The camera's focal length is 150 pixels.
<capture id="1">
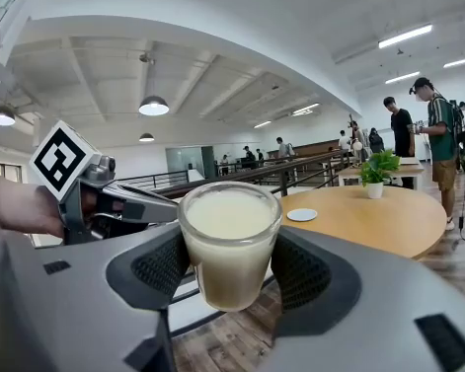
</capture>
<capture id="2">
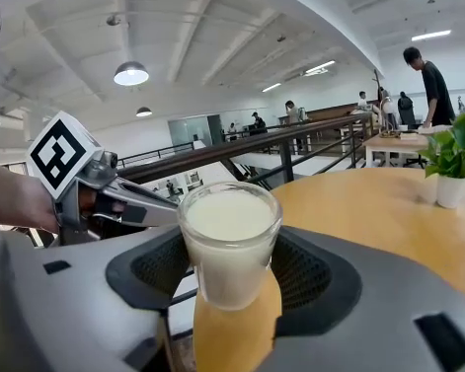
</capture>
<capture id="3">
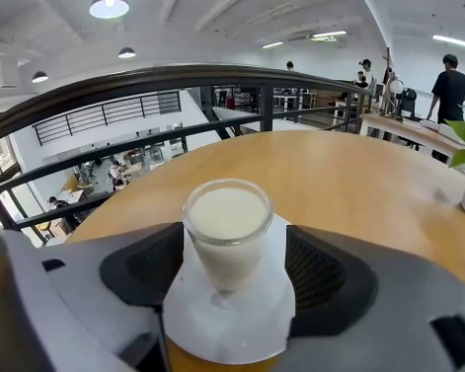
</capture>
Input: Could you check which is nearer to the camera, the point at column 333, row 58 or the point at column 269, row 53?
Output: point at column 333, row 58
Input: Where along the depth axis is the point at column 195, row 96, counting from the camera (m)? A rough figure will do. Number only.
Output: 5.2
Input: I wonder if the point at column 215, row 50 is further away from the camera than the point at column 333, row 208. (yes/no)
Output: Yes.
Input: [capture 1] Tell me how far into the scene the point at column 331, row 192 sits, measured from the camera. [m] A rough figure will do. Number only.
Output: 1.0
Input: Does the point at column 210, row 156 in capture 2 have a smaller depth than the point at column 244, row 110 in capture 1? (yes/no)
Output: Yes.
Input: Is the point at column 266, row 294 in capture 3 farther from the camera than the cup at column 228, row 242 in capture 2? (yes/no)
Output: Yes.
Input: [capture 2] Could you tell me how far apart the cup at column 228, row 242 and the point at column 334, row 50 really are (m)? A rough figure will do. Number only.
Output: 6.3
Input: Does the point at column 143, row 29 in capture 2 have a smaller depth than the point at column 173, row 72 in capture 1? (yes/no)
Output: Yes.
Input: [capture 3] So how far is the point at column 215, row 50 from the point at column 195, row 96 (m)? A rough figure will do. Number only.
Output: 2.0
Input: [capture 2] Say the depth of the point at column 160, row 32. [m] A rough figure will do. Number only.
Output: 2.0
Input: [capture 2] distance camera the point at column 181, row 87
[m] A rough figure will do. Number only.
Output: 5.1
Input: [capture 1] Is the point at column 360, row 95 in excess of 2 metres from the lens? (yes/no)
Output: Yes.
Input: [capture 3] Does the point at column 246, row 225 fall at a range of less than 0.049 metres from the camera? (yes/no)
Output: No.
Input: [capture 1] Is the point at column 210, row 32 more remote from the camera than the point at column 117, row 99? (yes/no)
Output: No.
